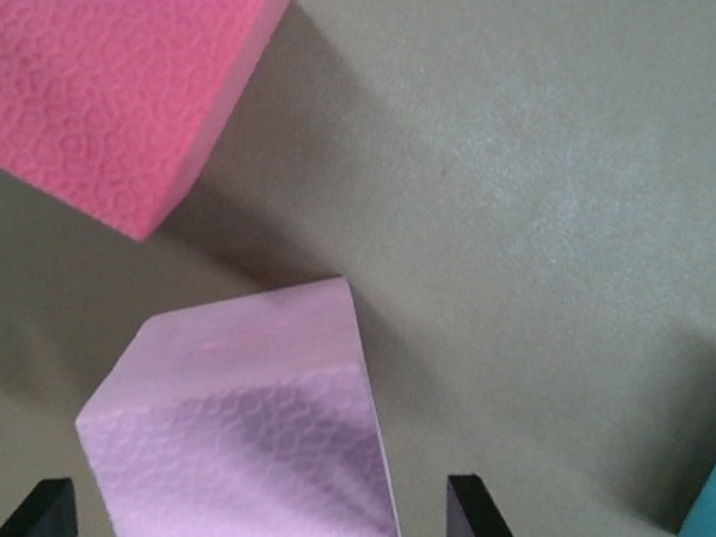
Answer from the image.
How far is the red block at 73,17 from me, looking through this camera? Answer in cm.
10.8 cm
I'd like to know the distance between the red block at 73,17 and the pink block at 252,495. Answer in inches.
3.8 in
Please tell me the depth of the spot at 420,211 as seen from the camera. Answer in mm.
184 mm
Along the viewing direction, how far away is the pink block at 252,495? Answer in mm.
131 mm
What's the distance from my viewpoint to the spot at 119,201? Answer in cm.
11.7 cm
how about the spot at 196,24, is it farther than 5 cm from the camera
yes
